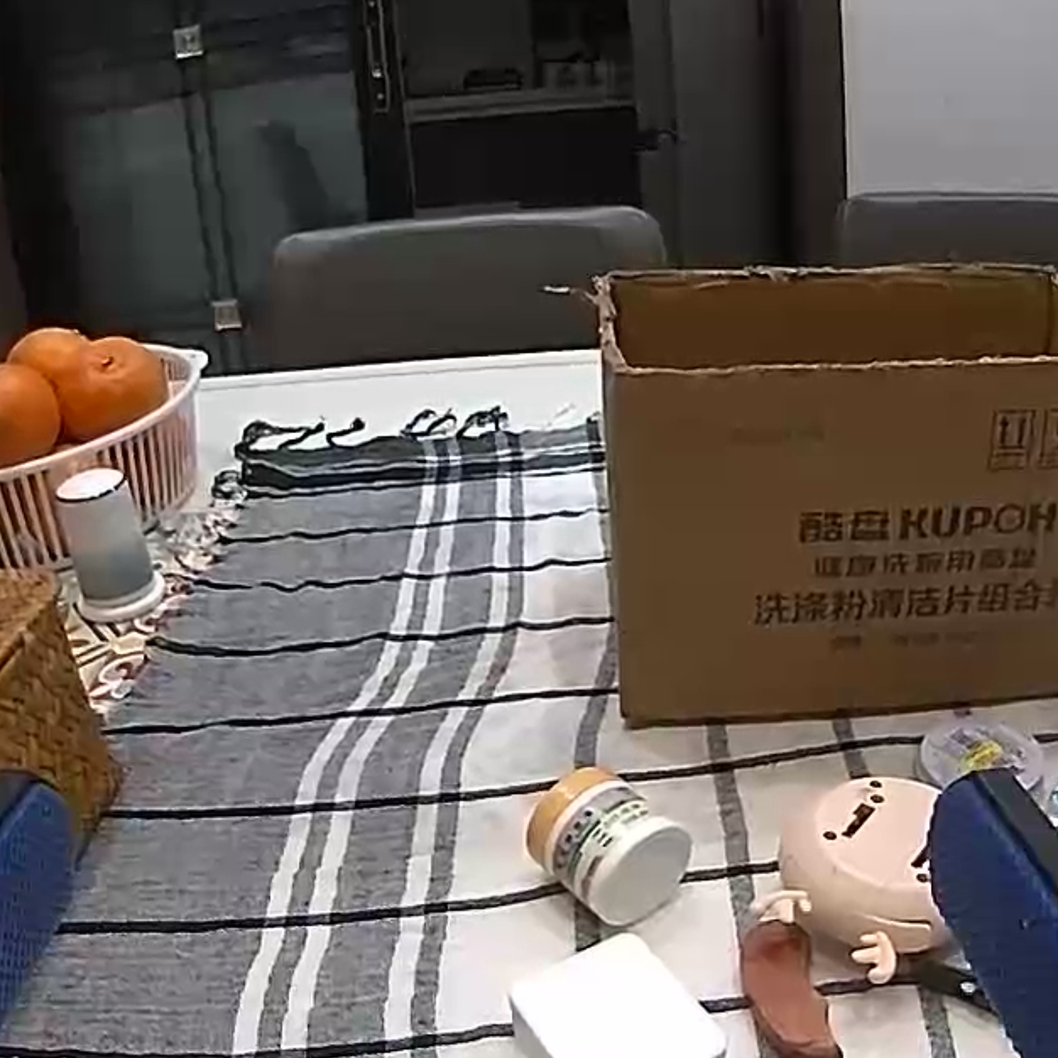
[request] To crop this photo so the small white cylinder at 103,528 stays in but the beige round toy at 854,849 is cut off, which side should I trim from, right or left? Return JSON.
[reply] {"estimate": "right"}
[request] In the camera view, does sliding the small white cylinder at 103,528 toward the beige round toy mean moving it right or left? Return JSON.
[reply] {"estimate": "right"}
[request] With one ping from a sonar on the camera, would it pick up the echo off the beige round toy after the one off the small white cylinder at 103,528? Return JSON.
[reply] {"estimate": "no"}
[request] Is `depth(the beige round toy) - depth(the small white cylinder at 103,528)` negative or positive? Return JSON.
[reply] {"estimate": "negative"}
